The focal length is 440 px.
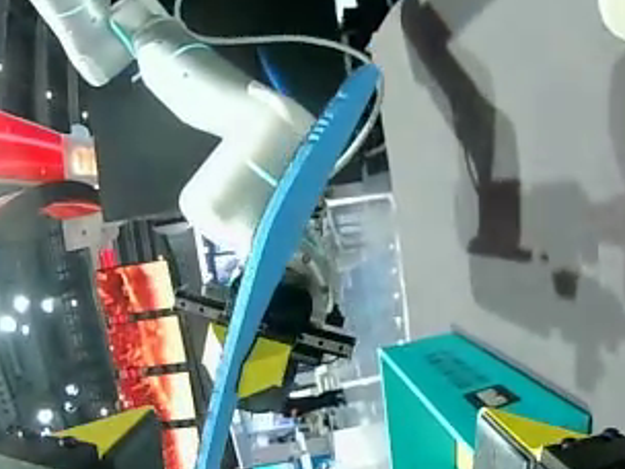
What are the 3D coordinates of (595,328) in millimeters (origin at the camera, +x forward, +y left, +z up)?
(356, -278, -89)

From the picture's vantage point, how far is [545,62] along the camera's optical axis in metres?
0.375

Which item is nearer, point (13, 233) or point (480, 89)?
point (480, 89)

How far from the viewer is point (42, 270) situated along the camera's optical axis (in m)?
5.548

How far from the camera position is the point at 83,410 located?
5960 mm

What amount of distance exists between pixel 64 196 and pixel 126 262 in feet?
5.026

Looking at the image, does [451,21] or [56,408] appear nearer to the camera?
[451,21]

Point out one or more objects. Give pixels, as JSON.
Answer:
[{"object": "insole", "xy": [284, 247]}]

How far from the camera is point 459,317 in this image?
0.695 metres

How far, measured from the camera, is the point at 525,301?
48.6 centimetres

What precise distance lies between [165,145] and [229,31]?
0.728 m

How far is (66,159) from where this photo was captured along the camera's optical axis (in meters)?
5.581

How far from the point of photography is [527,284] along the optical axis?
1.573 ft

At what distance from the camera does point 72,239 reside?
21.086 feet

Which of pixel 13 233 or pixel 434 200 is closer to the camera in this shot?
pixel 434 200

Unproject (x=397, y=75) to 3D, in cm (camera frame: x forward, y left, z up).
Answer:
(80.9, -16.4, 31.6)

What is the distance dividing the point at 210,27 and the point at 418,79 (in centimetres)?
191.8

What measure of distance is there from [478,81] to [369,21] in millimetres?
2981
